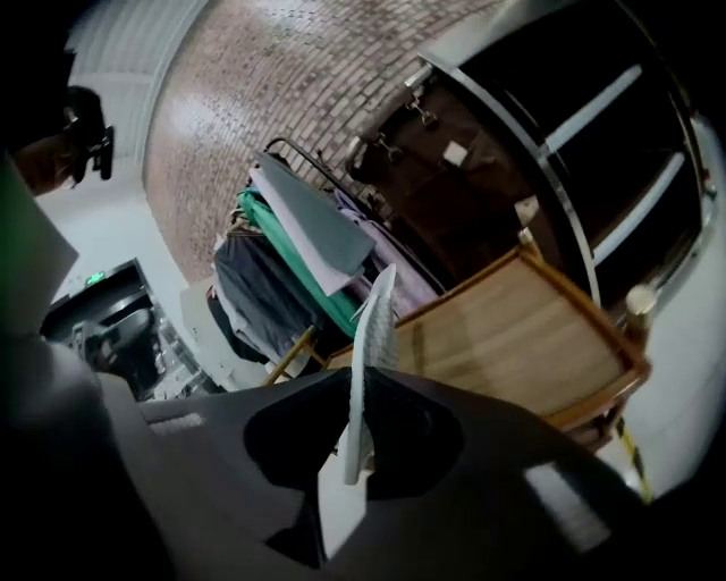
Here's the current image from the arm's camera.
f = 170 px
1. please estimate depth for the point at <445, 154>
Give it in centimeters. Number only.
25.9
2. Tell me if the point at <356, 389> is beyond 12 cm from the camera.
no
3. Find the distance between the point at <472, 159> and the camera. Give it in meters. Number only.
0.241
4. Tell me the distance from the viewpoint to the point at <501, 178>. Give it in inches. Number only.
9.3
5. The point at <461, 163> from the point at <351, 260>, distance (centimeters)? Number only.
31.6
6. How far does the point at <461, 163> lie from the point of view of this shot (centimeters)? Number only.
25.5
